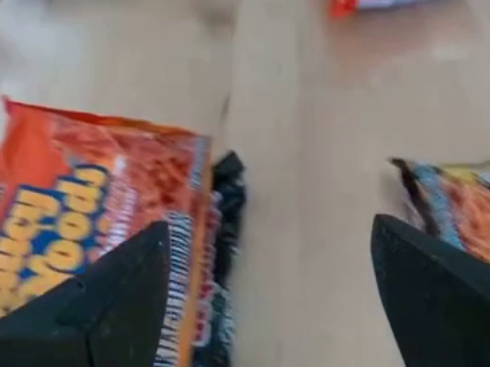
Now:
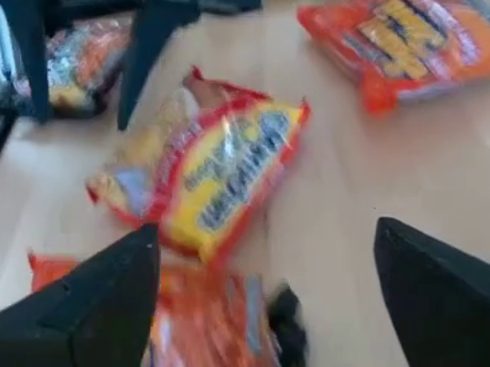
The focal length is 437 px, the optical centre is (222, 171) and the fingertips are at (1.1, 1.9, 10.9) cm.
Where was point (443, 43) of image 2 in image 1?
out of view
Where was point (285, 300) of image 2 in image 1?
[230, 165]
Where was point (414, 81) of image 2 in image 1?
out of view
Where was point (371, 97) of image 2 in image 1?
[337, 3]
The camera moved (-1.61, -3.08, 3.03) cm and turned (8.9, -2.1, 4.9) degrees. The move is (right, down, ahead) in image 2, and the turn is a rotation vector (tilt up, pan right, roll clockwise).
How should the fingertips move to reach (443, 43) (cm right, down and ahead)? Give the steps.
Match in image 1: out of view, so can't triangulate
Estimated depth ≈ 28.9 cm
Right of the camera ≈ 14.7 cm
Down from the camera ≈ -8.6 cm
From the fingertips = (right, down, depth) − fingertips = (14.7, -8.6, 28.9) − (1.1, 1.9, 10.9) = (13.6, -10.5, 18.0) cm
Between the fingers? no
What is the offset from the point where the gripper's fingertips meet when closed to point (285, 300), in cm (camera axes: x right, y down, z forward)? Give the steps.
Match in image 1: (230, 165)
Lens distortion: small
With the camera's turn undone = (230, 165) rotated by (-8.9, 2.1, -4.9) degrees = (249, 232)
Shift in y = 232 − 300 = -68 px
Pixels from centre = 232 − 171 = 61 px
Depth = (focal length × move down − pixels from centre × move ahead) / shift = (437 × (-3.08) − 61 × 3.03) / (-68) = (-1345.96 − 184.83) / (-68) = -1530.79 / (-68) = 22.5 cm
Right of the camera = (x − centre x) × depth / focal length = (285 − 222) × 22.5 / 437 = 3.2 cm
Down from the camera = (y − centre y) × depth / focal length = (300 − 171) × 22.5 / 437 = 6.6 cm
From the fingertips = (right, down, depth) − fingertips = (3.2, 6.6, 22.5) − (1.1, 1.9, 10.9) = (2.1, 4.7, 11.6) cm
Between the fingers? no
